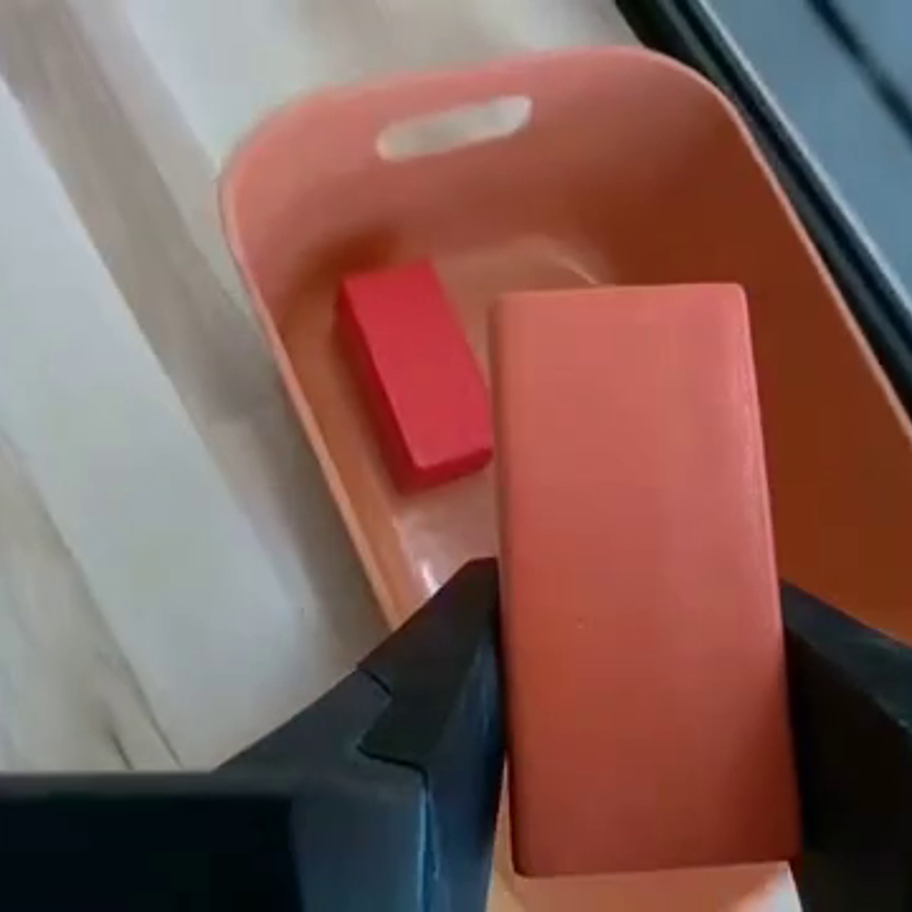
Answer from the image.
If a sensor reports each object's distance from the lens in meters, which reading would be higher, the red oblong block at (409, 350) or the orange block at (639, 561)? the red oblong block
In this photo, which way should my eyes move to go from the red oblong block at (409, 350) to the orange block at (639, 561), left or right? right
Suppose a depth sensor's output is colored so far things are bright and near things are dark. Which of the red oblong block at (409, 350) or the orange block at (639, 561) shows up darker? the orange block
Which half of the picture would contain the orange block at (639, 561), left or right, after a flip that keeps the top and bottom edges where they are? left
